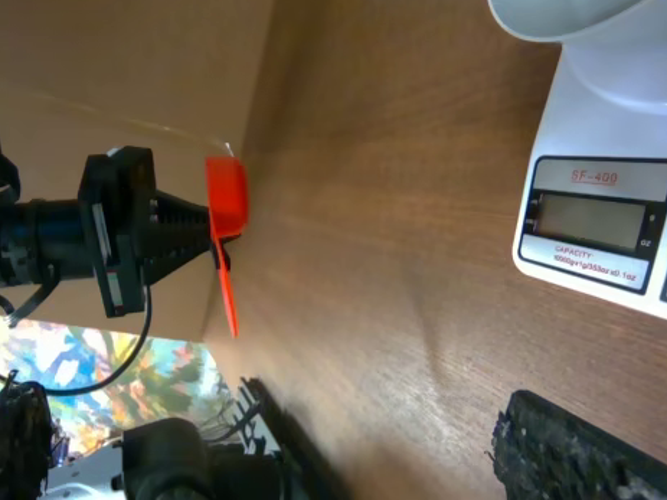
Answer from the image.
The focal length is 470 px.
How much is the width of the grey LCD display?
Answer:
0.7 inches.
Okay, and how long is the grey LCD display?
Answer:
1.9 inches.
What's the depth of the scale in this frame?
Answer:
7.7 inches.
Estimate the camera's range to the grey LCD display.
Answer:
8.3 inches.
